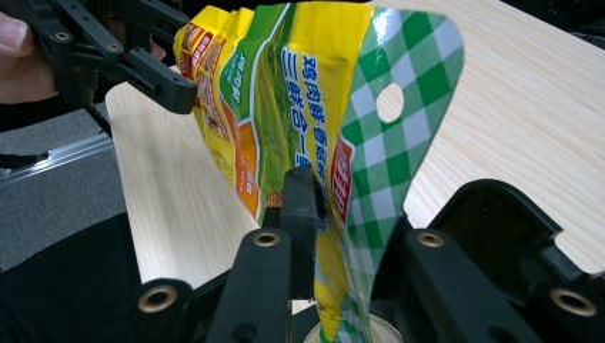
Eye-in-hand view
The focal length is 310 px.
Report the depth value at the surface at x=160, y=205.

About 29.6 centimeters from the camera.

Is the surface at x=186, y=257 nearer to the point the photo was taken from than the surface at x=94, y=289?

Yes

does the camera sit more than 50 centimeters from the surface at x=584, y=103

No

Please compare the surface at x=562, y=119 and the surface at x=348, y=172 and say which is nearer to the camera.

The surface at x=348, y=172 is nearer the lens.

Give me the range from the camera to the surface at x=270, y=213.

That's 9.1 centimeters.

How long would a straight line from the surface at x=584, y=103 to the surface at x=270, y=213 be?

The distance is about 42.2 centimeters.

